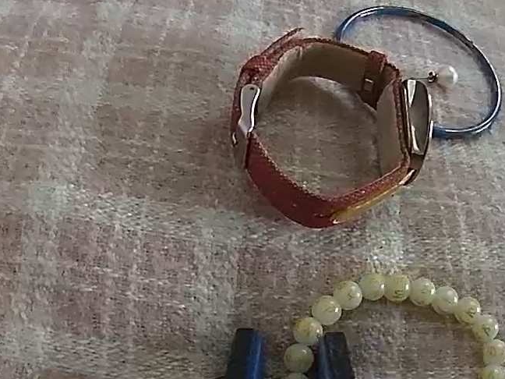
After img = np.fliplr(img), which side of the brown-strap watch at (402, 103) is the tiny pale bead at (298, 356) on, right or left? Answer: Right
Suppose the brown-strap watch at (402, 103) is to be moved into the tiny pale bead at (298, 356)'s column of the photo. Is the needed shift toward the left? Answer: Yes
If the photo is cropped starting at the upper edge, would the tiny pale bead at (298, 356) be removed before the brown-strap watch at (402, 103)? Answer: No
